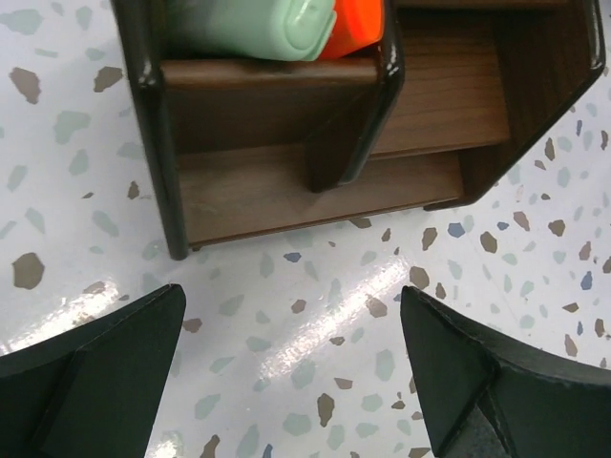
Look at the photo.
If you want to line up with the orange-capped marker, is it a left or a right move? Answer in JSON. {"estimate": "right"}
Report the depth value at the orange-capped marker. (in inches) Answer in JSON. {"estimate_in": 4.4}
